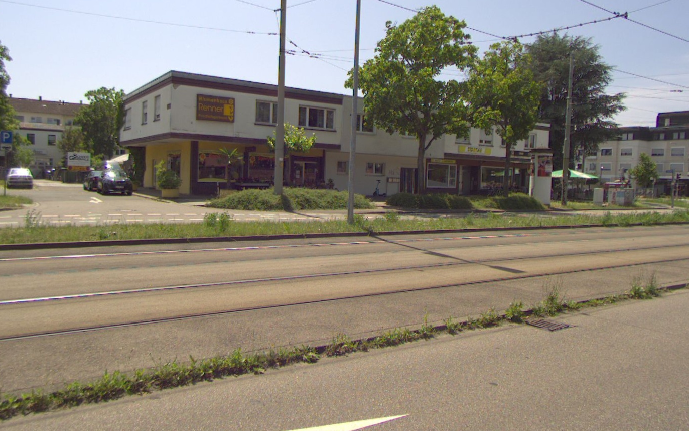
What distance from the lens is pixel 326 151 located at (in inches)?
1422

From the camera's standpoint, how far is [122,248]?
8.56 metres

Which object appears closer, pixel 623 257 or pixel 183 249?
pixel 183 249

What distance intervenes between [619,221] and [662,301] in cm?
1548

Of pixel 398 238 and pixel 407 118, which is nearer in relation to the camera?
pixel 398 238

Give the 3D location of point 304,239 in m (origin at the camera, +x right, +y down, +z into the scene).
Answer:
(-0.93, 0.52, 11.28)

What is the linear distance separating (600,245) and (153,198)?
1825 cm

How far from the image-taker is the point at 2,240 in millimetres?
8460

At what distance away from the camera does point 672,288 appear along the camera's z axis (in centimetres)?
821

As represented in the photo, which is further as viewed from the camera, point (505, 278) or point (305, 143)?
point (305, 143)

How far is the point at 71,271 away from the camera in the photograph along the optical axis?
6.59 metres

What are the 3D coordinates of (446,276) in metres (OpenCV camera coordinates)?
(1.57, 0.91, 7.99)

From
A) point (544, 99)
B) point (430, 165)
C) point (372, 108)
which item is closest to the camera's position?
point (372, 108)

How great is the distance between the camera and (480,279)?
25.8 feet

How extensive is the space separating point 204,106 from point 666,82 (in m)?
22.8

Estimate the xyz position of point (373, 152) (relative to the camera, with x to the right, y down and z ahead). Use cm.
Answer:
(217, -469, 3872)

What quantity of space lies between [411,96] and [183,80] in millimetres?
12892

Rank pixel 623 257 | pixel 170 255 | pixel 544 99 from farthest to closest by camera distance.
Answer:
pixel 544 99 > pixel 623 257 > pixel 170 255

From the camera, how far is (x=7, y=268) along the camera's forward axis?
648 centimetres

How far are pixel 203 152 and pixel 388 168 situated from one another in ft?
47.7

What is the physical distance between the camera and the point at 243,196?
2286 cm

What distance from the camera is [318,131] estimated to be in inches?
1311

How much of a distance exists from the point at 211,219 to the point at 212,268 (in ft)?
14.6
